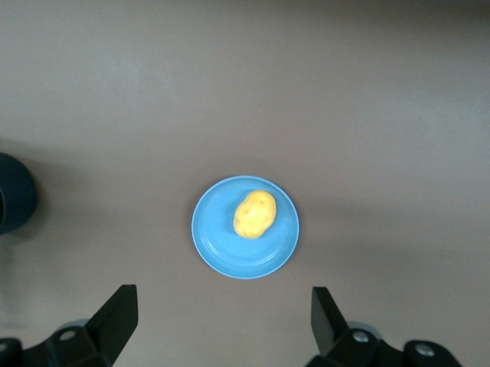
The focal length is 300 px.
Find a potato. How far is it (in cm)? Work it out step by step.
Position in the image: (255, 212)
Edges: (238, 234), (272, 195)
Size in the image = √((272 − 238)² + (234 − 195)²) = 52 px
Real size ≈ 9.2 cm
Distance from the camera = focal length × real size / size in the image = 300 × 9.2 / 52 = 53.1 cm
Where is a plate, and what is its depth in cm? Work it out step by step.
Position in the image: (246, 261)
Edges: (191, 227), (299, 227)
Size in the image = 299 − 191 = 108 px
Real size ≈ 20.0 cm
Distance from the camera = focal length × real size / size in the image = 300 × 20.0 / 108 = 55.6 cm
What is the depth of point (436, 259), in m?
0.57
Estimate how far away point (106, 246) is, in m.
0.58
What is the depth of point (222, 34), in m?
0.51
